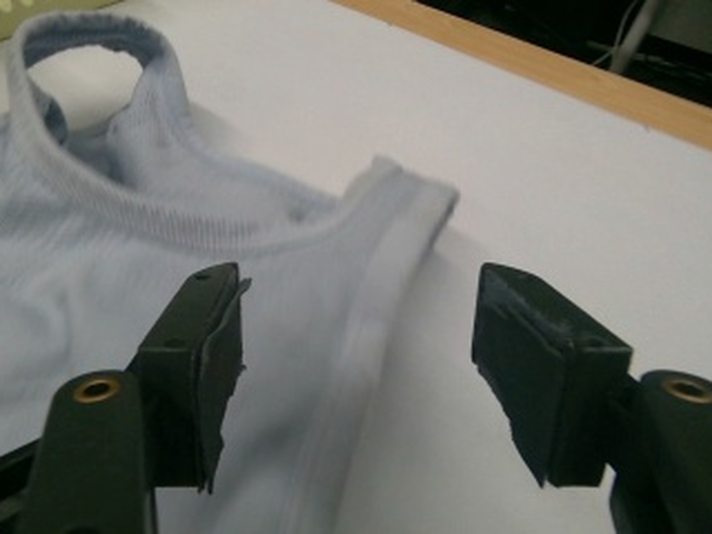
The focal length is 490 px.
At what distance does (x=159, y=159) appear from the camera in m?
0.231

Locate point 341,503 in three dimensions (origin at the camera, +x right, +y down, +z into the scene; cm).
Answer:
(-0.5, 7.7, 15.6)

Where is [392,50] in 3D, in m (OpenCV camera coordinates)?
(0.026, -0.161, 0.360)

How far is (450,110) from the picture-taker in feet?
1.034

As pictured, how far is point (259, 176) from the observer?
0.232 m

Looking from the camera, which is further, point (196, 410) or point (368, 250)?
point (368, 250)

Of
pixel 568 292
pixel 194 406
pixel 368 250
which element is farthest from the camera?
pixel 568 292

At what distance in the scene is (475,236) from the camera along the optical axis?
24.4cm

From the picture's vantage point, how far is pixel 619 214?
0.267 m

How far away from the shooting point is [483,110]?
31.9cm

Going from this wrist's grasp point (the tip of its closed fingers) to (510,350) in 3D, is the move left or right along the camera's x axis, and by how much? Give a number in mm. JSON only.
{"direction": "right", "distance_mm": 28}

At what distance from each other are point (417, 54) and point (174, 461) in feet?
1.151

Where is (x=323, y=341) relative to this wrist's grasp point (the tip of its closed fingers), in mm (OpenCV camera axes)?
(-12, 21, 65)

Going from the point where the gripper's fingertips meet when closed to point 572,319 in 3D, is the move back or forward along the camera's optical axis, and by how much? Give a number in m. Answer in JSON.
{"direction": "back", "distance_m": 0.034}

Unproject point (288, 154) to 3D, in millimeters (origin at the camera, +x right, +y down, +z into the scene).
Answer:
(-39, -63, 271)

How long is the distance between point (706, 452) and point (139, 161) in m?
0.238

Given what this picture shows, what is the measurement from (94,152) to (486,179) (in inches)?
8.20

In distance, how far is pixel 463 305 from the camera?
0.709ft

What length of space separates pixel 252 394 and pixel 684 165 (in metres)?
0.287

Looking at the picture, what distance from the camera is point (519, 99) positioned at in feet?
1.089

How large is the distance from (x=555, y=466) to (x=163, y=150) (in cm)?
22.1

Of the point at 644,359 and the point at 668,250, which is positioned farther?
the point at 668,250

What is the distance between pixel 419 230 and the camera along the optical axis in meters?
0.203

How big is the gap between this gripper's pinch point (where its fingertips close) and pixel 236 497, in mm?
76

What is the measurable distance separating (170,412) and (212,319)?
0.052 feet

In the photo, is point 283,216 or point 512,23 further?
point 512,23

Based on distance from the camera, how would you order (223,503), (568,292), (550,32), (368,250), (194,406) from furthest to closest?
(550,32), (568,292), (368,250), (223,503), (194,406)
